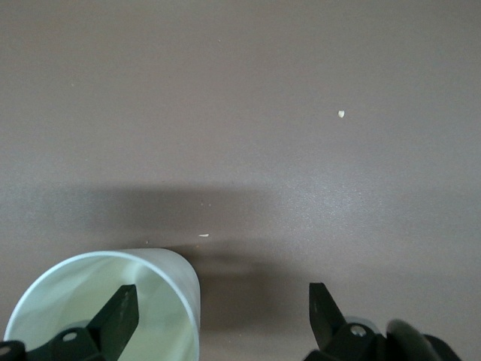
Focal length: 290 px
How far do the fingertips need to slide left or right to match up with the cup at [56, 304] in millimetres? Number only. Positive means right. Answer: -78
